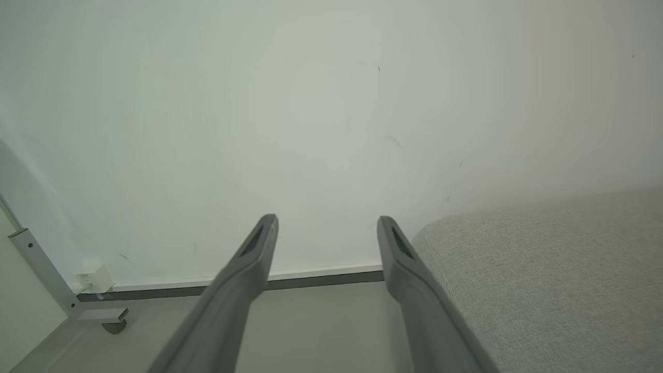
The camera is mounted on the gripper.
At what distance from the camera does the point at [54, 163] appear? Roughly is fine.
0.71 m
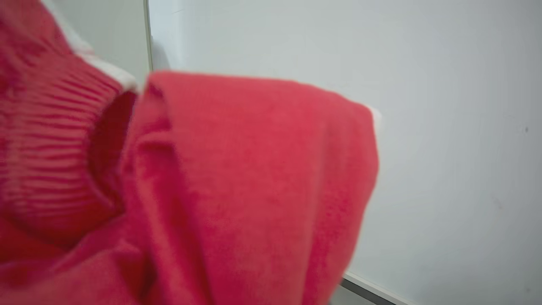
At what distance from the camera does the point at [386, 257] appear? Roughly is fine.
0.59 m
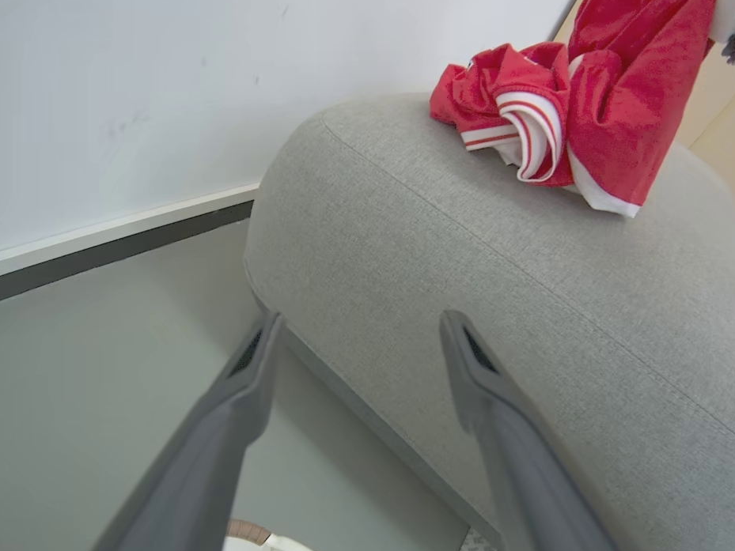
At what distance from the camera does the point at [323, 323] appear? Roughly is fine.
0.42 m
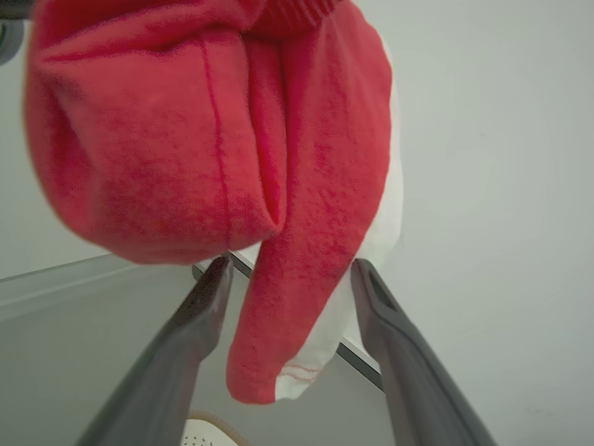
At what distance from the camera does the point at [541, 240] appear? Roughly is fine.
0.43 m
